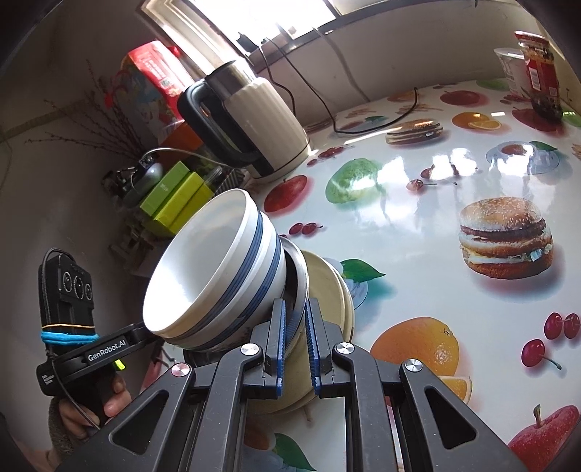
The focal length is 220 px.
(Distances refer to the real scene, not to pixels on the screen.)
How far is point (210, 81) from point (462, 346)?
0.453 m

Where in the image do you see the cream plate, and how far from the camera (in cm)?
(328, 286), 15.9 cm

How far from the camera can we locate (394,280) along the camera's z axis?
163 mm

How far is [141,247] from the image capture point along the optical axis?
755 mm

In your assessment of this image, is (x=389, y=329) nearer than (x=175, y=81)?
Yes

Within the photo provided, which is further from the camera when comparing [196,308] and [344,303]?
[344,303]

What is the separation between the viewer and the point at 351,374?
65 millimetres

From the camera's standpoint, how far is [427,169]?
0.206 meters

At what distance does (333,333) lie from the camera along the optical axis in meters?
0.090

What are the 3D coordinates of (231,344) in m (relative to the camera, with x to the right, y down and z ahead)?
(-0.034, 0.057, 0.118)

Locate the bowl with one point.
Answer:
(213, 269)

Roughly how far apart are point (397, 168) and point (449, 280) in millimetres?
158

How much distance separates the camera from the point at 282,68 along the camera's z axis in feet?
1.445

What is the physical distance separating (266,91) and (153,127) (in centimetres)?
42.1

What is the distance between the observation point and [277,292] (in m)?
0.128

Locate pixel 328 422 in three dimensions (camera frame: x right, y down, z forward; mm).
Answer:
(27, 125, 120)

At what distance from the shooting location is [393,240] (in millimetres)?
185

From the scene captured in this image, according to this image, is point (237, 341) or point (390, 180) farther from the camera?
point (390, 180)

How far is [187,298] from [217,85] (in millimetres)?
335
